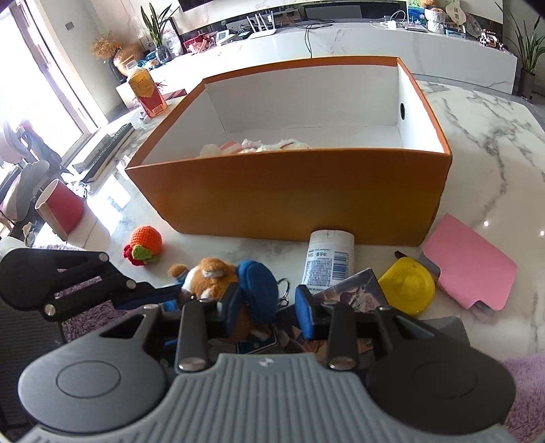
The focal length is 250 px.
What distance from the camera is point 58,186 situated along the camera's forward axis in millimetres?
372

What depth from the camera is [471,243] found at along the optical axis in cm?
19.0

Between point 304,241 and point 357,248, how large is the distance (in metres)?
0.06

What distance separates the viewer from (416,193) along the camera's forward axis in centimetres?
17.1

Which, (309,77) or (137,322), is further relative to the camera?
(309,77)

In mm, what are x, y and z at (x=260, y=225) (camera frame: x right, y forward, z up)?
(-9, 260, 4)

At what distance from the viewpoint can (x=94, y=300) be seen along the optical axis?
130mm

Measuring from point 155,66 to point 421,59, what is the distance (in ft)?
7.02

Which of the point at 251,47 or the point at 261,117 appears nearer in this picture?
the point at 261,117

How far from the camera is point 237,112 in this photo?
0.39 metres

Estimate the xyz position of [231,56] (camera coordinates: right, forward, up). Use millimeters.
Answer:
(-276, 1555, 1272)

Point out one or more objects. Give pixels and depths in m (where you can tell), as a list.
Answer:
- marble counter [494,143]
- crocheted orange fruit [145,244]: 0.286 m
- orange cardboard box [290,191]: 0.206 m
- yellow disc [407,286]: 0.189 m
- white tube [329,261]: 0.219 m

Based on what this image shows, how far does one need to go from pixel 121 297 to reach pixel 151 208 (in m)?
0.25

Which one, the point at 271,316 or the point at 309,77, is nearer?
the point at 271,316

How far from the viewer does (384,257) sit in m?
0.23

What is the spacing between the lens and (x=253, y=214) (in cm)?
24.6

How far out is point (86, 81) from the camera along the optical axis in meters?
1.80

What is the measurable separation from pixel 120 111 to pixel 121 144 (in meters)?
2.36
